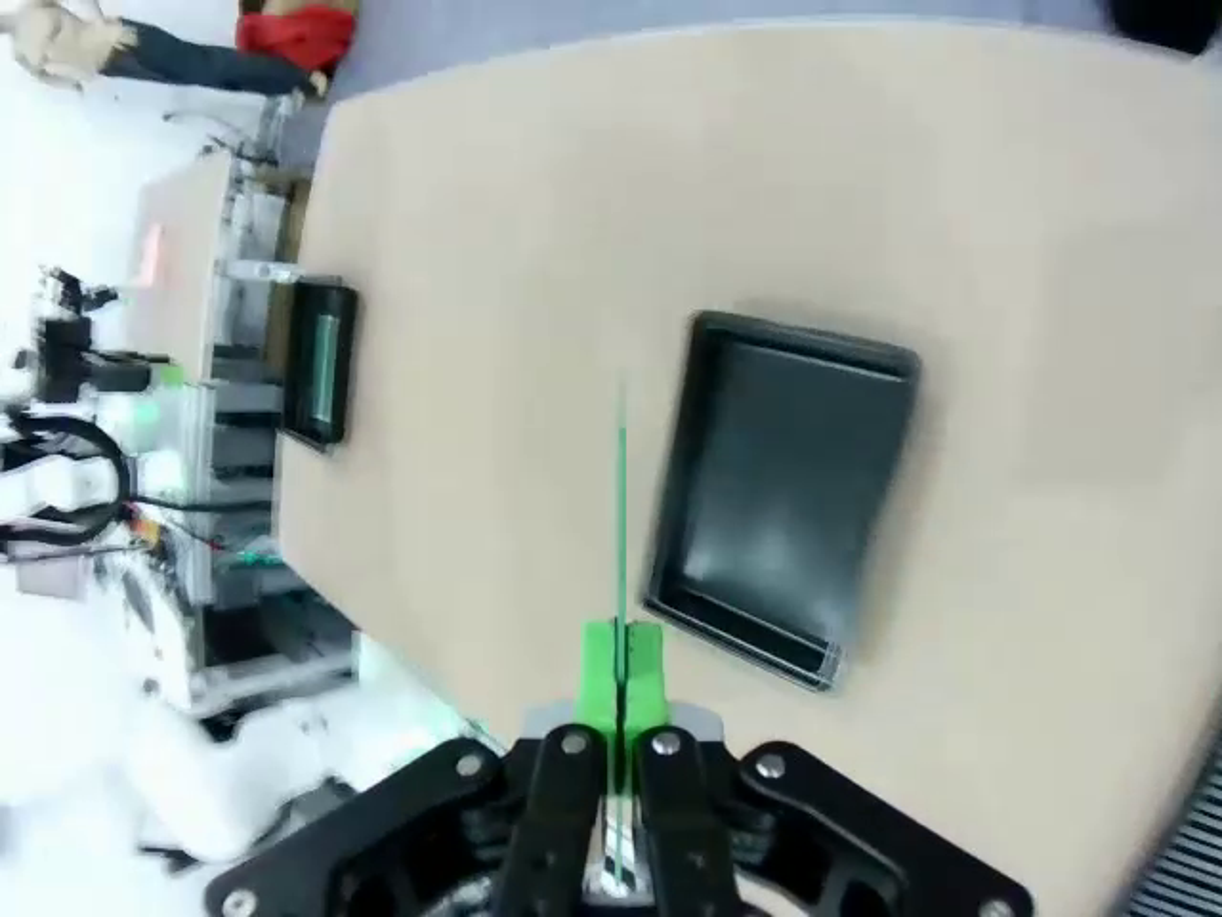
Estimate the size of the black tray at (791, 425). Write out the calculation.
Real size ~ 18.8 cm
Edges: (746, 655), (809, 331)
Size in the image = sqrt((809 - 746)**2 + (655 - 331)**2) = 330 px
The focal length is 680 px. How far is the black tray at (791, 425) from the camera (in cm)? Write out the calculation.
Depth = focal length * real size / size in the image = 680 * 18.8 / 330 = 38.7 cm
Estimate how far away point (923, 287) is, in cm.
33.3
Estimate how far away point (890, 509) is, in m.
0.353
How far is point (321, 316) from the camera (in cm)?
71.7
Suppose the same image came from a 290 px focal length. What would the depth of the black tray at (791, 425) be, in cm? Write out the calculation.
Depth = focal length * real size / size in the image = 290 * 18.8 / 330 = 16.5 cm
